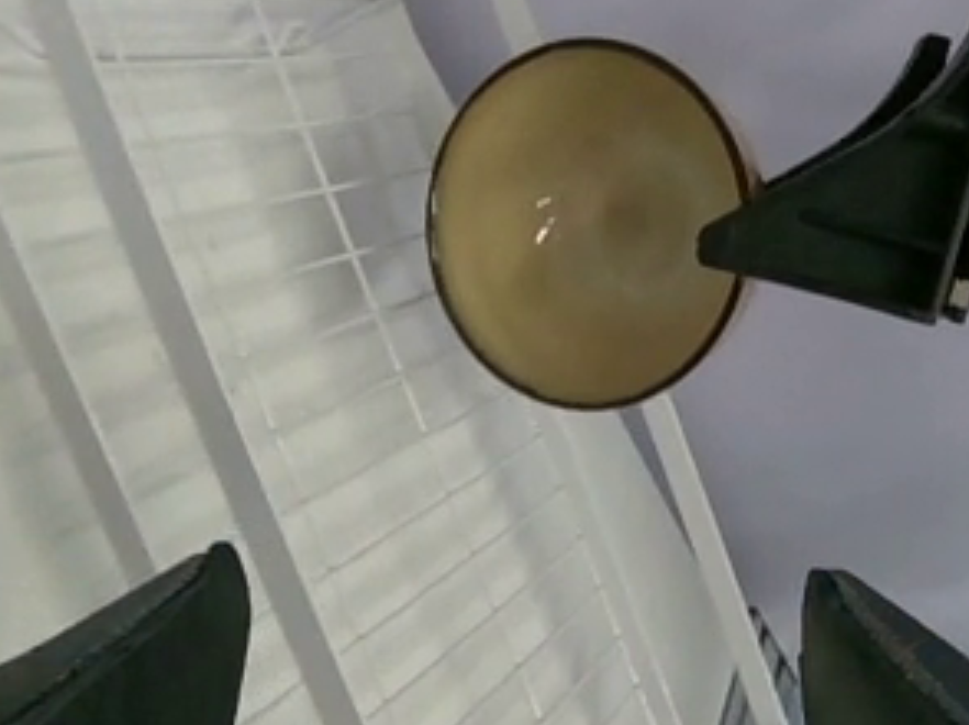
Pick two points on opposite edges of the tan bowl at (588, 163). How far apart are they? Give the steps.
True size ≈ 13.1 cm
Edge pixels: (565, 407), (610, 41)
Size in the image = √((610 - 565)² + (407 - 41)²) = 369 px
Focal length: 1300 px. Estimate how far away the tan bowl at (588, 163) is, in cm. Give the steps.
Distance = focal length × true size / size in the image = 1300 × 13.1 / 369 = 46.2 cm
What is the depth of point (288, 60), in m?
0.578
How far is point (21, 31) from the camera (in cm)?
44.8
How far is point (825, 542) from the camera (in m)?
0.836
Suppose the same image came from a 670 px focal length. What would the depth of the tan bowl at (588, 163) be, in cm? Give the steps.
Distance = focal length × true size / size in the image = 670 × 13.1 / 369 = 23.8 cm
